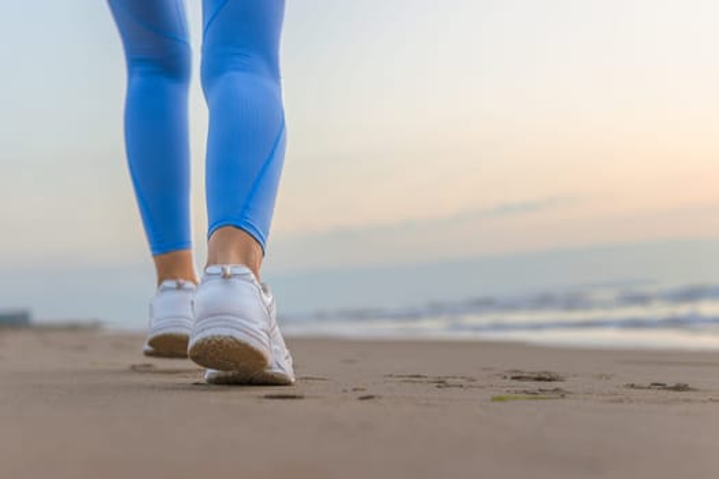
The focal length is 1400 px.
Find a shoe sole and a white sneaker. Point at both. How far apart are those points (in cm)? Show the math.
Shoe sole: pixel (248, 378), depth ≈ 161.3 cm
White sneaker: pixel (238, 330), depth ≈ 154.1 cm
Gap across the image ≈ 6.0 cm
Depth gap = 161.3 - 154.1 = 7.2 cm
Distance = sqrt(gap across the image^2 + depth gap^2) = sqrt(6.0^2 + 7.2^2) = 9.4 cm
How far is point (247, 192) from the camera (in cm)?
161.7
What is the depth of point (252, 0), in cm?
167.0
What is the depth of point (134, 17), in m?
1.938
